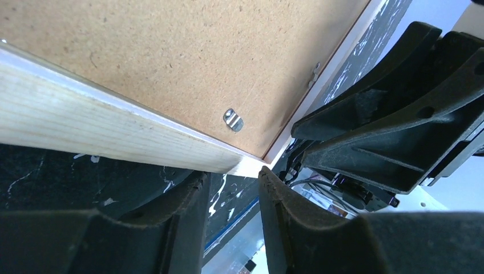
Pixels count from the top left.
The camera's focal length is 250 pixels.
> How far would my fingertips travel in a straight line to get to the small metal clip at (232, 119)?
3 centimetres.
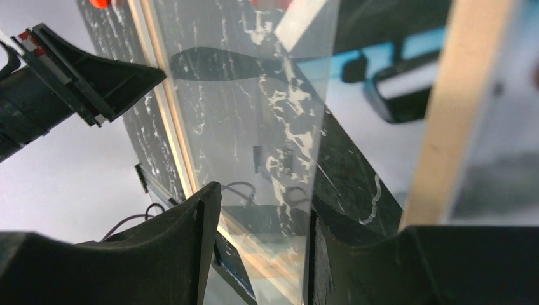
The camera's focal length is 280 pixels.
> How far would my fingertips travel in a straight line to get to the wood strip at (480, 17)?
12 centimetres.
